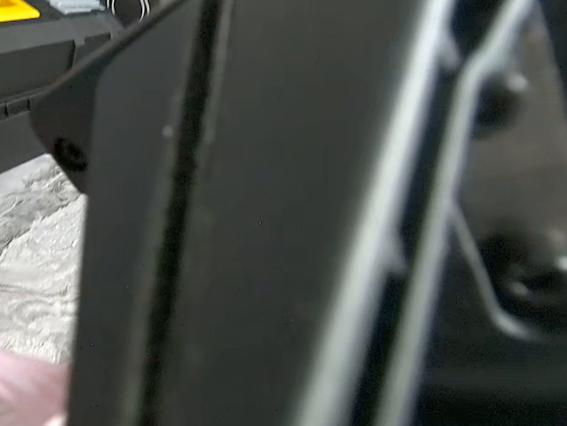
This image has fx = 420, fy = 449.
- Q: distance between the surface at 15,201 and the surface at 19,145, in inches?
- 2.6 inches.
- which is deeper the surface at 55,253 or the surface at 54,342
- The surface at 55,253.
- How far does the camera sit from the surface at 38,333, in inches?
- 14.1 inches.
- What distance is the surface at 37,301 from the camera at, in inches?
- 14.9 inches.
